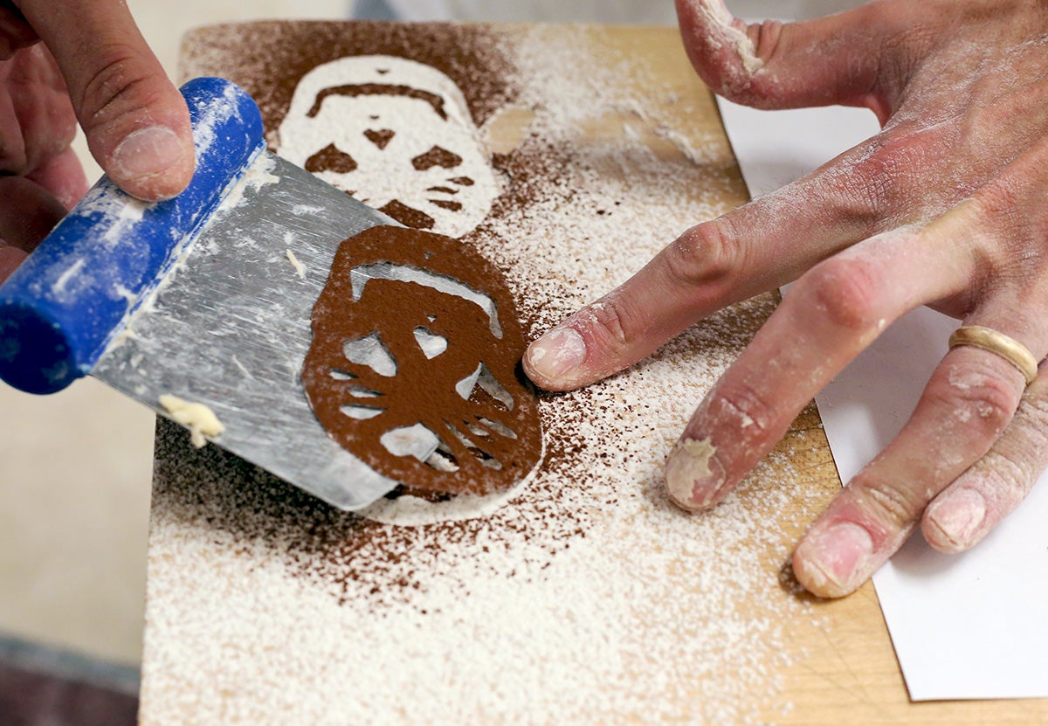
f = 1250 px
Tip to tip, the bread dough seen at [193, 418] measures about 1.7 cm.
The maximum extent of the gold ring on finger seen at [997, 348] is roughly 2.3 cm.
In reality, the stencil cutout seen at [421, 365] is 6.1 cm wide.
